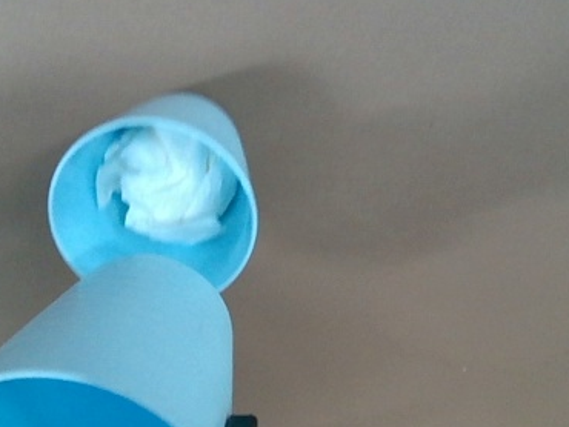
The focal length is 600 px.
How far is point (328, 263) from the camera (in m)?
0.32
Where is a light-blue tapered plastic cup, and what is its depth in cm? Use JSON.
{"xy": [91, 235], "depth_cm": 23.4}
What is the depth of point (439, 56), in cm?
27.1
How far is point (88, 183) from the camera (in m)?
0.23
